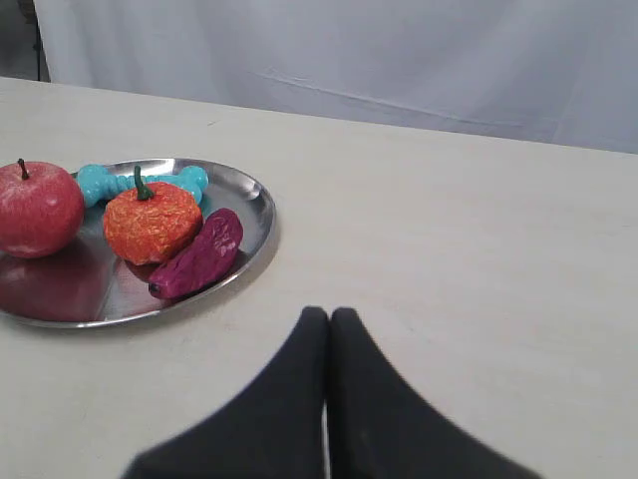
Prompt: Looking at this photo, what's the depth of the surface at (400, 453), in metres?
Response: 0.060 metres

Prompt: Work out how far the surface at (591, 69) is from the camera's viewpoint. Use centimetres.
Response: 89.2 centimetres

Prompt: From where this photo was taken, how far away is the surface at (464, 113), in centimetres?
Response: 101.7 centimetres

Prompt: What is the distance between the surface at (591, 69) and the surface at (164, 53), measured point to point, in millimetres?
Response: 878 millimetres

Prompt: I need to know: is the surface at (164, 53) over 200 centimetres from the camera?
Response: no

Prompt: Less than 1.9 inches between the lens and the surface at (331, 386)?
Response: no

